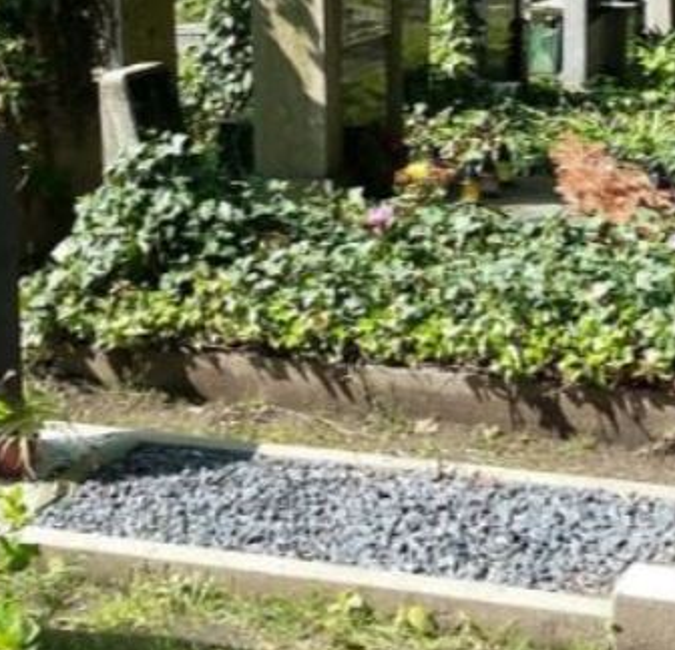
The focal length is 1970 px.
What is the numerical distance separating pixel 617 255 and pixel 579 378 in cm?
70

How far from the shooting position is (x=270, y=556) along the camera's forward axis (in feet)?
18.1

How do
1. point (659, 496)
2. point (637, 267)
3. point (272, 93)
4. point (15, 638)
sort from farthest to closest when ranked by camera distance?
point (272, 93) > point (637, 267) > point (659, 496) > point (15, 638)

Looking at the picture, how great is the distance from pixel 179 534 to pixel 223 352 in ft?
5.35

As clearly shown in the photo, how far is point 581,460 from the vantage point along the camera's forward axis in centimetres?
671

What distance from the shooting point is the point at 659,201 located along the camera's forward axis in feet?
30.2

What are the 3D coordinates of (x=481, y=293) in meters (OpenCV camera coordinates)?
(0.51, -0.11, 7.09)

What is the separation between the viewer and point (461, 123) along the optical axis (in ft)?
39.3

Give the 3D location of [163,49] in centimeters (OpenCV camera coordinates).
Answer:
(-98, -156, 1105)

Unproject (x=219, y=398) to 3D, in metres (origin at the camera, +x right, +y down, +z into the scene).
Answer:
(-0.44, 0.27, 7.35)

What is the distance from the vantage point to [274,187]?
28.2 feet

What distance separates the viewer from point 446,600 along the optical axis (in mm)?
5144

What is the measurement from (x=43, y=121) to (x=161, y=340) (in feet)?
6.08

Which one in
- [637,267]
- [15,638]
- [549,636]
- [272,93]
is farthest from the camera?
[272,93]

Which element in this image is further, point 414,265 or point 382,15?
point 382,15

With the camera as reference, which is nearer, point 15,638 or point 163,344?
point 15,638

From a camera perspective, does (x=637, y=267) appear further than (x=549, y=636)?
Yes

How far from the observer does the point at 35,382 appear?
7520 millimetres

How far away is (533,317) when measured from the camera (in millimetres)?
6909

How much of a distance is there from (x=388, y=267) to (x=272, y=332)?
54 centimetres

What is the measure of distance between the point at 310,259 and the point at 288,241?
42 centimetres

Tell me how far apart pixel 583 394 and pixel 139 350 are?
1717 millimetres

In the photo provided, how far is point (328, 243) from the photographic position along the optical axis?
307 inches
